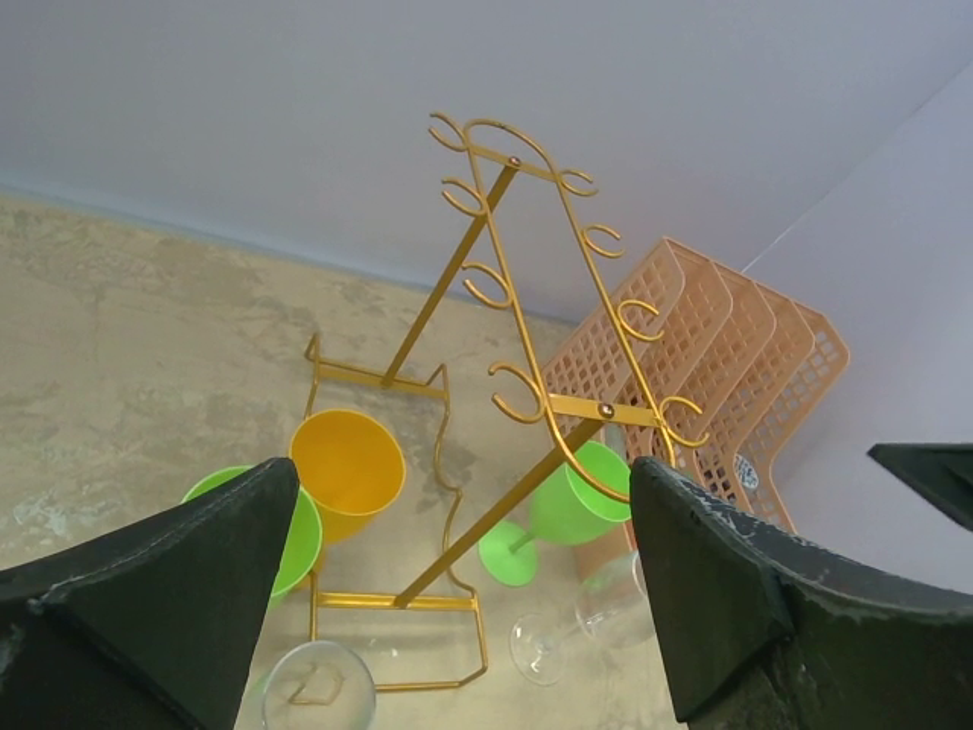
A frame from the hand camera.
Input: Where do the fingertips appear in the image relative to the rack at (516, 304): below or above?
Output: The fingertips appear below the rack at (516, 304) in the image.
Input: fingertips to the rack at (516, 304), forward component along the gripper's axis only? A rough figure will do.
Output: 17cm ahead.
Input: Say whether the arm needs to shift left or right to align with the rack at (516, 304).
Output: Right for the rack at (516, 304).
